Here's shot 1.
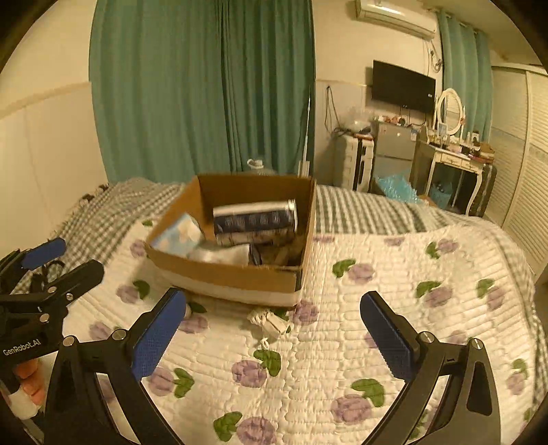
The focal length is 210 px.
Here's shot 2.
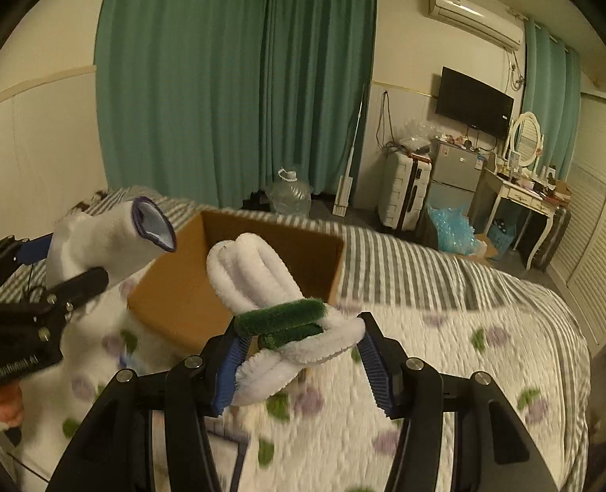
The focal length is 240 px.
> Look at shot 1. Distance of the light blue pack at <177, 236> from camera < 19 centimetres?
no
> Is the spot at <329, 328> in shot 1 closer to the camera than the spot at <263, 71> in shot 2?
yes
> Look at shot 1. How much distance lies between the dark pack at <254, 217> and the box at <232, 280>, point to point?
8.8 centimetres
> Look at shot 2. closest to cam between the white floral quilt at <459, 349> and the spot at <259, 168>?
the white floral quilt at <459, 349>
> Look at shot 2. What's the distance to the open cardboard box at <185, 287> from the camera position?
33.4 centimetres
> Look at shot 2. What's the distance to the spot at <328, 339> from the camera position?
9.2 centimetres
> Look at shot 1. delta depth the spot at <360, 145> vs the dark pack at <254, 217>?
124.8 centimetres
